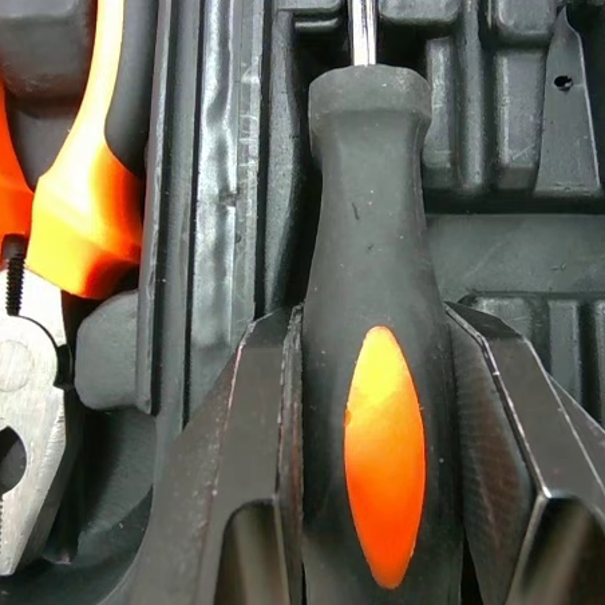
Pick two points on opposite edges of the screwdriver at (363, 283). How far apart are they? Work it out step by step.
Actual size ≈ 1.9 cm
Edges: (309, 283), (435, 283)
Size in the image = 435 - 309 = 126 px
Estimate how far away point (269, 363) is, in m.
0.072
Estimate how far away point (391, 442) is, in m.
0.069
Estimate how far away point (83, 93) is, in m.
0.111
